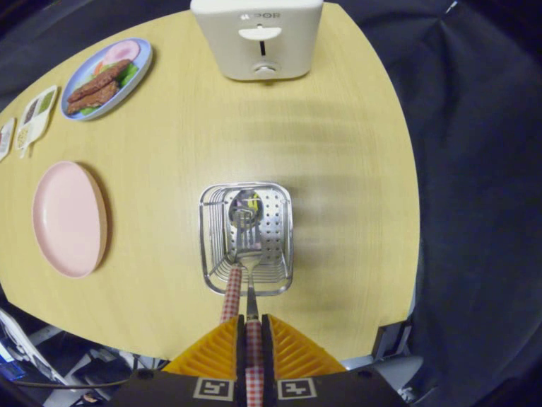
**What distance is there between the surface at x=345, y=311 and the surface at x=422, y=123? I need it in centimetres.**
Straight line: 64.6 centimetres.

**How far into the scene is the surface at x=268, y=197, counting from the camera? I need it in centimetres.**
Looks like 28.1 centimetres.

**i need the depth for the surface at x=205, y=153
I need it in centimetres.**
It's about 29.2 centimetres away.

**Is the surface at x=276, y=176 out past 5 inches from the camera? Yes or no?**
yes

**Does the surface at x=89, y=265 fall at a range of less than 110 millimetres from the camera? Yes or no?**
no

